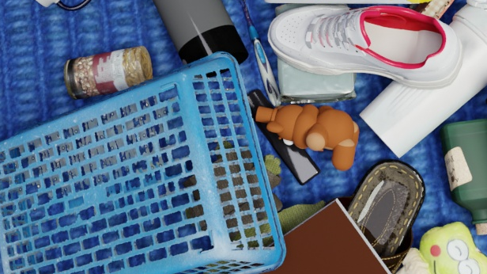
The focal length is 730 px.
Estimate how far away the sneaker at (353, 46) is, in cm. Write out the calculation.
Edges: (269, 27), (463, 55)
Physical size across the view ≈ 22.6 cm
Size in pixels = √((463 - 269)² + (55 - 27)²) = 196 px
Distance from the camera = focal length × physical size / size in pixels = 730 × 22.6 / 196 = 84.2 cm
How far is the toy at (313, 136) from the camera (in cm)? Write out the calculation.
Edges: (257, 106), (354, 159)
Physical size across the view ≈ 13.6 cm
Size in pixels = √((354 - 257)² + (159 - 106)²) = 111 px
Distance from the camera = focal length × physical size / size in pixels = 730 × 13.6 / 111 = 89.4 cm
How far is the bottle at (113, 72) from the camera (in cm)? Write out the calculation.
Edges: (64, 80), (151, 63)
Physical size across the view ≈ 11.9 cm
Size in pixels = √((151 - 64)² + (80 - 63)²) = 89 px
Distance from the camera = focal length × physical size / size in pixels = 730 × 11.9 / 89 = 97.6 cm
